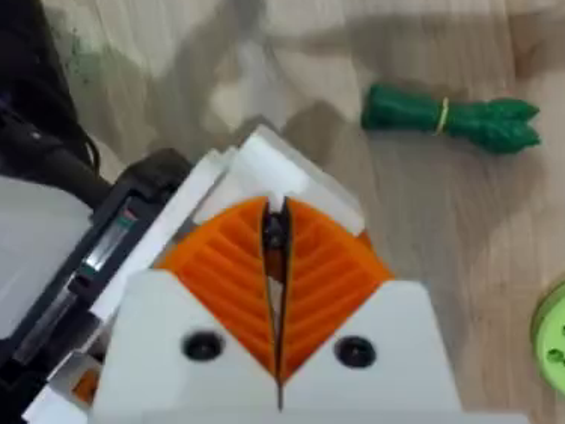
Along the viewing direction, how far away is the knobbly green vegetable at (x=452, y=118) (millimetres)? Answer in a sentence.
The knobbly green vegetable at (x=452, y=118) has a depth from the camera of 323 mm.
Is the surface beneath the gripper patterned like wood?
Yes, it is.
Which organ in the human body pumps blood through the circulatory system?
The heart pumps blood through the circulatory system.
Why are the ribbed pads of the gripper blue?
The ribbed pads of the gripper are orange rather than blue.
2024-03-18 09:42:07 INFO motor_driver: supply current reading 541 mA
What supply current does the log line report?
The log line reports a supply current of 541 mA.
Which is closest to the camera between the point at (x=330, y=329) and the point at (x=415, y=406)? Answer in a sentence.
In the comparison between the point at (x=330, y=329) and the point at (x=415, y=406), the closer to the camera is the point at (x=415, y=406).
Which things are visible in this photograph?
A gripper, a banded green object, a round green object, black and white equipment, and a wood-patterned surface.
